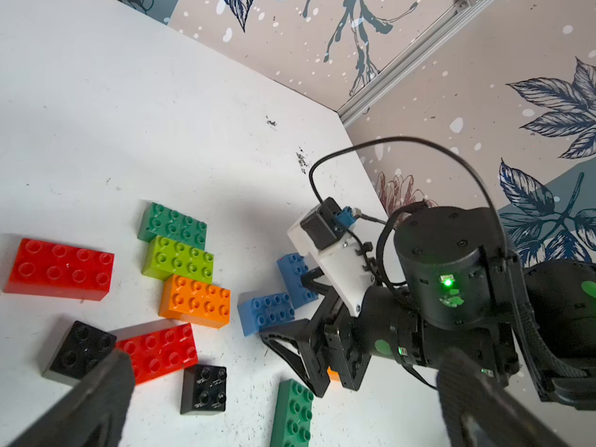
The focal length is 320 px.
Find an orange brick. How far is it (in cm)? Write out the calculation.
Location: (193, 301)
Edges: (162, 294), (229, 308)
Span in pixels = √((229 - 162)² + (308 - 294)²) = 68 px
Actual span ≈ 6.4 cm
Distance = focal length · actual span / span in pixels = 320 · 6.4 / 68 = 30.1 cm
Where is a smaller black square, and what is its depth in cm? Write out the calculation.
Location: (206, 377)
Edges: (183, 389), (225, 390)
Span in pixels = √((225 - 183)² + (390 - 389)²) = 42 px
Actual span ≈ 3.5 cm
Distance = focal length · actual span / span in pixels = 320 · 3.5 / 42 = 26.7 cm
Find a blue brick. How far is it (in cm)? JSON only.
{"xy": [265, 311], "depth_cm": 35.4}
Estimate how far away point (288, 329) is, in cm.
29.2
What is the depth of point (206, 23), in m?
0.598
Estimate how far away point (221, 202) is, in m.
0.413
